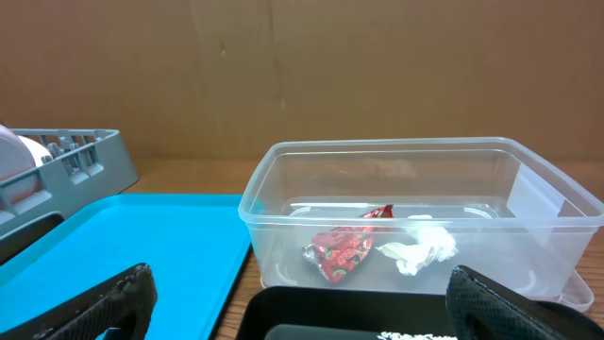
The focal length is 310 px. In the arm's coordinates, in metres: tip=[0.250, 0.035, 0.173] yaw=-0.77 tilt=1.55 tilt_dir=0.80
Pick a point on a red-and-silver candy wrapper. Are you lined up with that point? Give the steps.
Red-and-silver candy wrapper: pixel (336, 251)
Going straight down, the gripper lands: below the picture
Gap right in the picture ≈ 0.024 m
Gap up in the picture ≈ 0.150 m
Picture right, in the arm's axes = (cos(yaw), sin(yaw)) = (cos(-0.77), sin(-0.77)) = (0.718, -0.696)
Picture up, in the arm's axes = (-sin(yaw), cos(yaw)) = (0.696, 0.718)
Move = gap right × picture right + gap up × picture up = 0.024 × (0.718, -0.696) + 0.150 × (0.696, 0.718) = (0.122, 0.091) m
New position = tip + move = (0.250, 0.035) + (0.122, 0.091) = (0.372, 0.126) m
Distance to move = √(0.122² + 0.091²) = 0.152 m
Lined up (within 0.02 m)? 0.152 ≥ 0.02, so no
